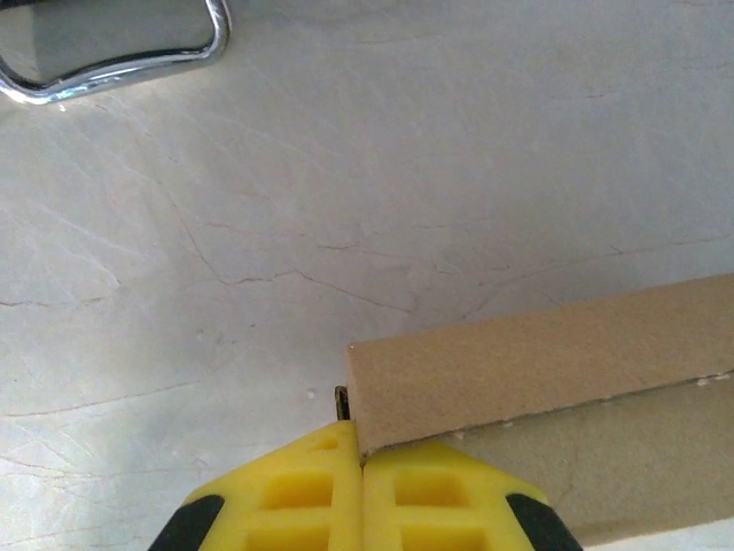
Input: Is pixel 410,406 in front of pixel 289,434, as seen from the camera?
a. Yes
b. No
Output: a.
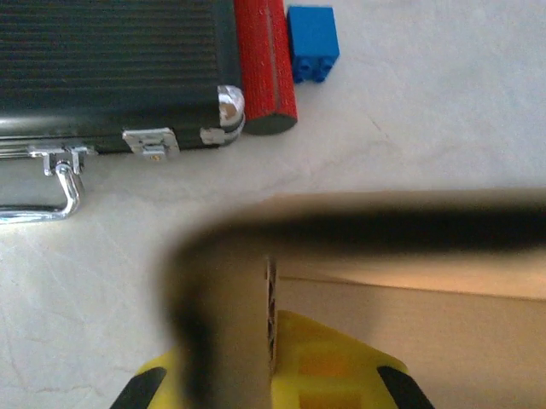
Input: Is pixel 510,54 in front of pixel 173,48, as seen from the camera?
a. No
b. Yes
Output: a.
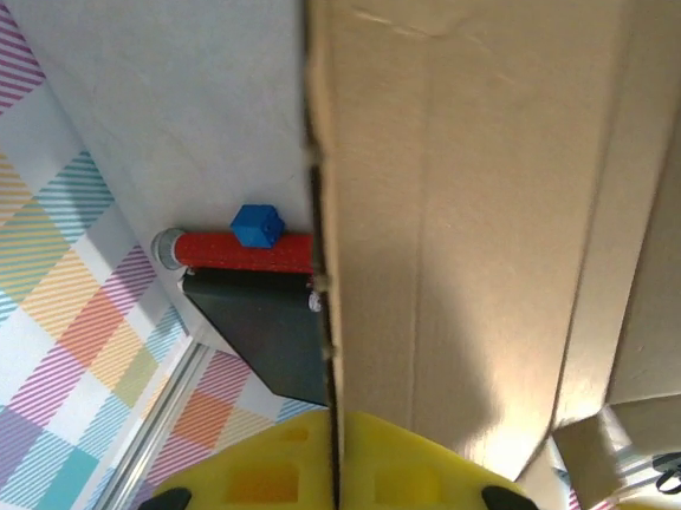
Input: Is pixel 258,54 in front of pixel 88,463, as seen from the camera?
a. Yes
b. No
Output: a.
